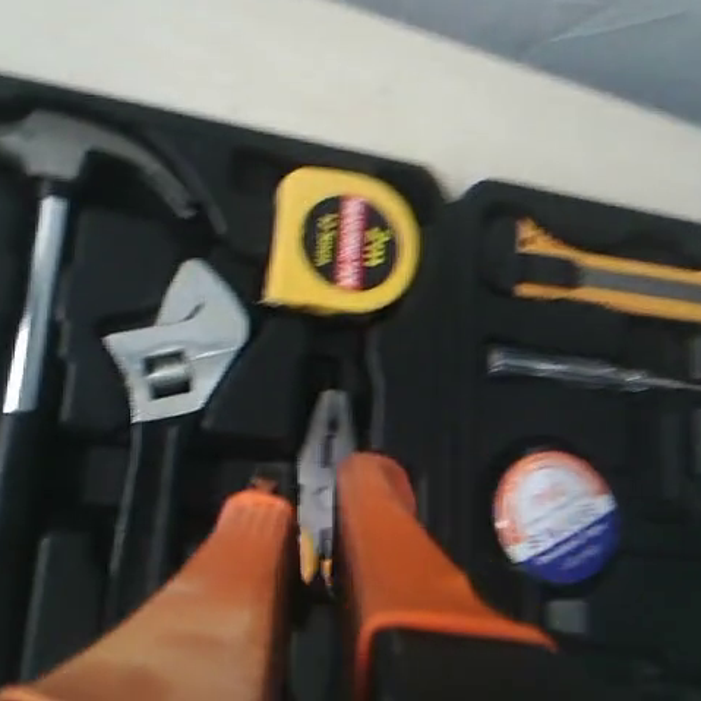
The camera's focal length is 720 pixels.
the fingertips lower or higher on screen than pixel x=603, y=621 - higher
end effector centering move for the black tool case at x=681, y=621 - right by 144 millimetres, then down by 141 millimetres
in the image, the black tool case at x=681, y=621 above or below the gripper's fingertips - below
